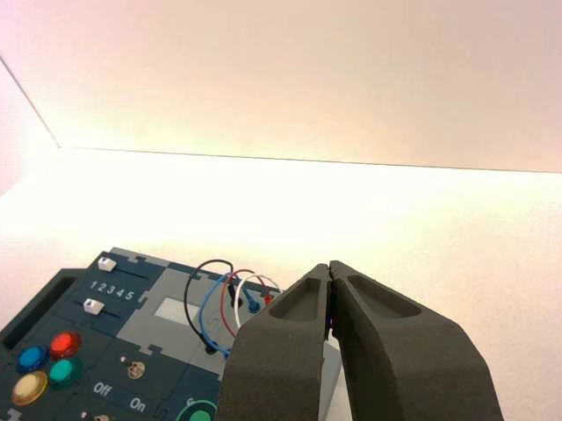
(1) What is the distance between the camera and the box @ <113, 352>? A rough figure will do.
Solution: Depth: 41 centimeters.
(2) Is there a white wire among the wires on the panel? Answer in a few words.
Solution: Yes, there is.
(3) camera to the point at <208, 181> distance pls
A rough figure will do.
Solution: Its depth is about 74 centimeters.
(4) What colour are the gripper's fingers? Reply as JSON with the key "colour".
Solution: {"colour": "black"}
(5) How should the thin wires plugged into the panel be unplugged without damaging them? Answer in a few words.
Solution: Pull gently by the plugs.
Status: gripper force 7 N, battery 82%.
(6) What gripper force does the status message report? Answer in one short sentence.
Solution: The gripper force is 7 N.
